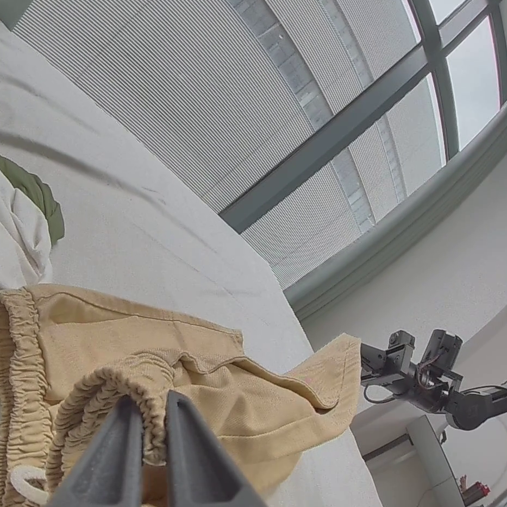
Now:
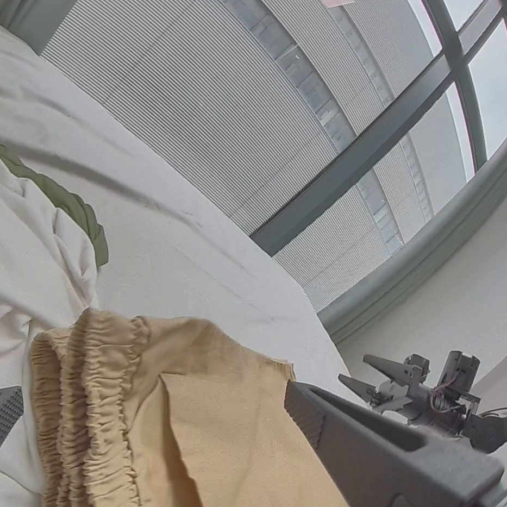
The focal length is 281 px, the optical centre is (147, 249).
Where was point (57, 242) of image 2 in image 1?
[13, 218]
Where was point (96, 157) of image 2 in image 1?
[61, 136]
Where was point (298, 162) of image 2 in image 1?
[269, 142]
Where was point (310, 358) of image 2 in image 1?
[268, 332]
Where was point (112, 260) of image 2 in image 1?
[69, 234]
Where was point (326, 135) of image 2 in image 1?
[304, 114]
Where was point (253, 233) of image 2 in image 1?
[225, 209]
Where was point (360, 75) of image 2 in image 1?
[335, 61]
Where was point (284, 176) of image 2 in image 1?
[254, 156]
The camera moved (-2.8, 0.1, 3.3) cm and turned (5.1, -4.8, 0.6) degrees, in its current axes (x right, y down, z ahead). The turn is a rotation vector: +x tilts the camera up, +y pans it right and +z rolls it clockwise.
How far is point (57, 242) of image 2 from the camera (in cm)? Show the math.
Same point in image 1: (13, 218)
Lens distortion: too large to triangulate
Depth by eye ≈ 20.2 cm
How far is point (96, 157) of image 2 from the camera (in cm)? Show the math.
Same point in image 1: (61, 136)
Lens distortion: too large to triangulate
Depth by eye ≈ 48.3 cm
